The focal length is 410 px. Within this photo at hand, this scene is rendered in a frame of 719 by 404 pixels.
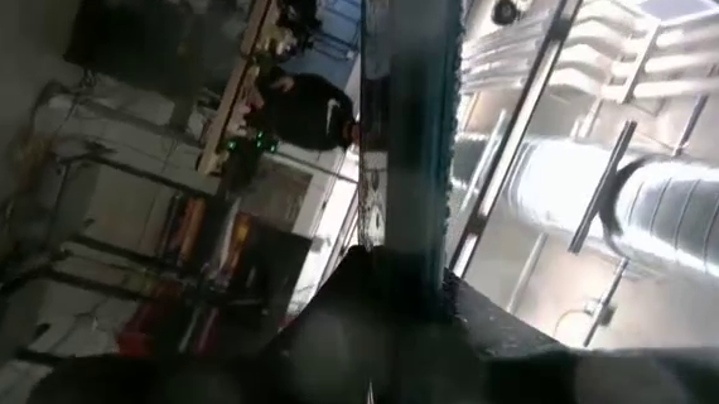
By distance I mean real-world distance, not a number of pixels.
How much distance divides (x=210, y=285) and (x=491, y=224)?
1841mm

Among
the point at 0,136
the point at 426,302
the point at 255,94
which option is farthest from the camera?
the point at 255,94

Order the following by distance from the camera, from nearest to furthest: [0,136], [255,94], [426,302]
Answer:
[426,302] < [0,136] < [255,94]

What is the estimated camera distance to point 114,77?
212.5 cm

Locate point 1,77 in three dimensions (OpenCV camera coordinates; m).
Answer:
(-1.402, -0.486, 1.581)

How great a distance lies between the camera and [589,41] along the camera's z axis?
2.326 meters

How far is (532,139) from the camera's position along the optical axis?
8.057ft

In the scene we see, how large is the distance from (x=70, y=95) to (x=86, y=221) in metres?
0.867

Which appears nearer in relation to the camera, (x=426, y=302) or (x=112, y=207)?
(x=426, y=302)

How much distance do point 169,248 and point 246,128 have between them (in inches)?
37.32

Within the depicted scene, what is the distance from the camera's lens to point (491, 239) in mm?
2496

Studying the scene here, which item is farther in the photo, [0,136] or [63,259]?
[63,259]

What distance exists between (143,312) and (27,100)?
1.494 m

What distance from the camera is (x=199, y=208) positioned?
2.647 m

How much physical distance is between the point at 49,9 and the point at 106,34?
336 mm

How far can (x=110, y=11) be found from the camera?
2.028 meters

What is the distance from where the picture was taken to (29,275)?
87.16 inches

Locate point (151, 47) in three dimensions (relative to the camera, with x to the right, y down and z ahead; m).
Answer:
(-1.088, -0.810, 2.127)

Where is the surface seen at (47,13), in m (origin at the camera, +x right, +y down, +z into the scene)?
(-1.318, -0.795, 1.700)

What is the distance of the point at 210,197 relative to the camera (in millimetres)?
2643

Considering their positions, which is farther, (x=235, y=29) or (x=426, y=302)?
(x=235, y=29)

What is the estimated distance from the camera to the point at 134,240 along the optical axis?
265.7cm

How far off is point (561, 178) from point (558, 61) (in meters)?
0.710
